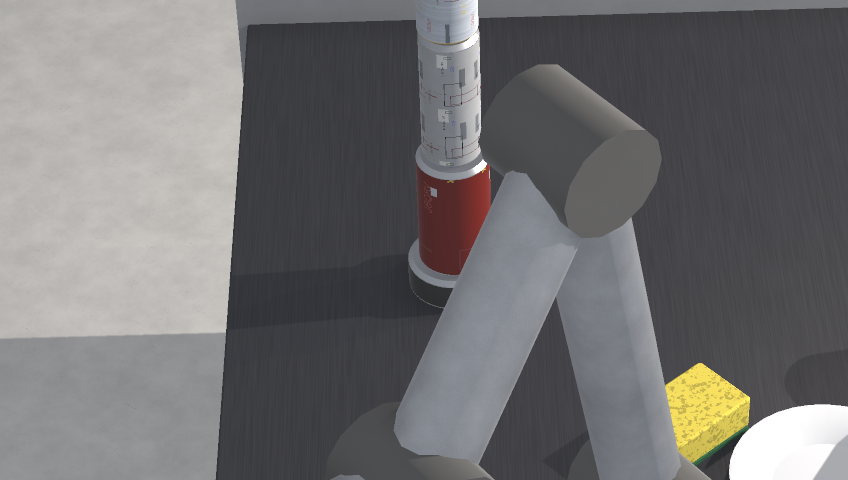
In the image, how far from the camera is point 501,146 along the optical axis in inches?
69.85

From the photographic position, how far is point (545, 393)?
232.2 centimetres

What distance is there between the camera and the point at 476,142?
2.305 meters

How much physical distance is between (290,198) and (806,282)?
500 millimetres

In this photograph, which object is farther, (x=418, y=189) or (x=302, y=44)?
(x=302, y=44)

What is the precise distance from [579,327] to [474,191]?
45.9cm

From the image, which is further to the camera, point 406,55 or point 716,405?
point 406,55

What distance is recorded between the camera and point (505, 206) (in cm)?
176.5

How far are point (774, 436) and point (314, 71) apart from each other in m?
0.682

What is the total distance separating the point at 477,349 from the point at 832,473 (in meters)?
0.582

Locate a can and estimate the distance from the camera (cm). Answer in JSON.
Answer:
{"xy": [450, 101], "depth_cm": 226.0}

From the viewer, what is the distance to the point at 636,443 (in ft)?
6.488

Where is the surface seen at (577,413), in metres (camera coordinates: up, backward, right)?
(-0.152, -2.302, 0.134)

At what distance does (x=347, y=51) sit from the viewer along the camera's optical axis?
2.705m

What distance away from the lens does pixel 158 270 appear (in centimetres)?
356.3

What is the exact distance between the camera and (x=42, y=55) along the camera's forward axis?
12.906 ft

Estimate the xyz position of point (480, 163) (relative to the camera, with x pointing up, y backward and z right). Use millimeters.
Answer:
(67, -2318, 50)

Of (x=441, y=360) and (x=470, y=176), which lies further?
(x=470, y=176)
